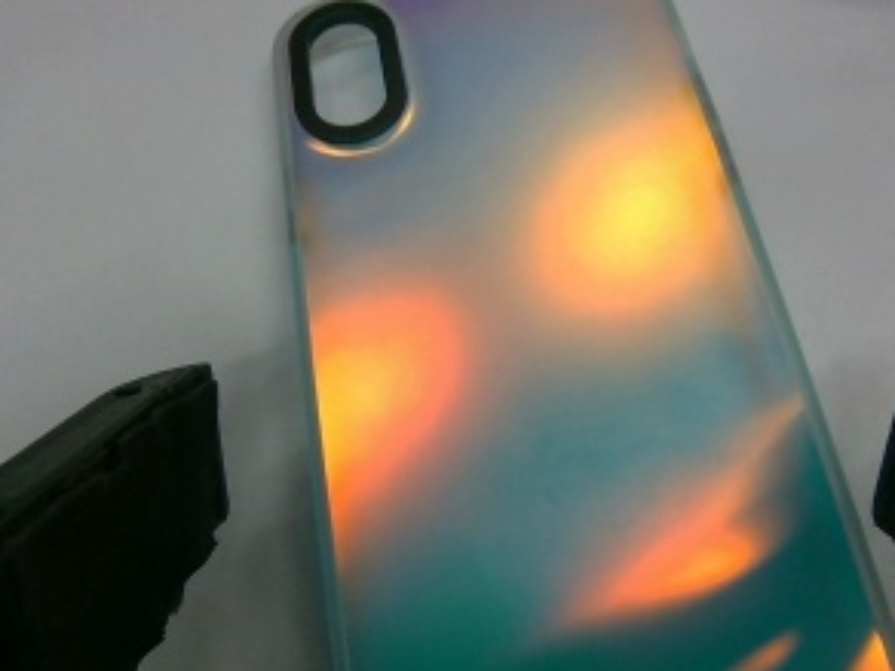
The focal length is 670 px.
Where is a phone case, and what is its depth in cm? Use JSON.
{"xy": [602, 577], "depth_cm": 8.7}
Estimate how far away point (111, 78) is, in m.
0.130
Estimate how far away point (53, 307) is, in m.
0.115
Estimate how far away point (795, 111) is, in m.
0.127
